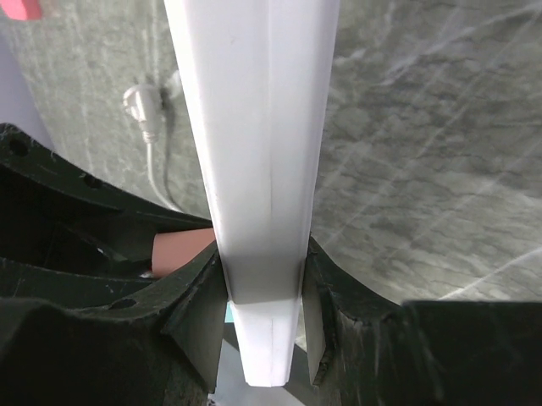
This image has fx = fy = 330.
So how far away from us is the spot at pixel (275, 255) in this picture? From the viewpoint of this photo, the spot at pixel (275, 255) is 11.1 cm away.
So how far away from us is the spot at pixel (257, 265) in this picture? From the viewpoint of this photo, the spot at pixel (257, 265) is 11.5 cm away.
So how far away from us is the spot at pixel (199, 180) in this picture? From the viewpoint of this photo, the spot at pixel (199, 180) is 32.7 cm away.
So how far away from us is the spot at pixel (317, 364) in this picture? From the viewpoint of this photo, the spot at pixel (317, 364) is 8.5 cm away.
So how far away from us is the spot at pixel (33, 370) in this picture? From the viewpoint of this photo, the spot at pixel (33, 370) is 3.5 cm away.
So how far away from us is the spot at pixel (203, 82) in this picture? From the viewpoint of this photo, the spot at pixel (203, 82) is 7.1 cm away.
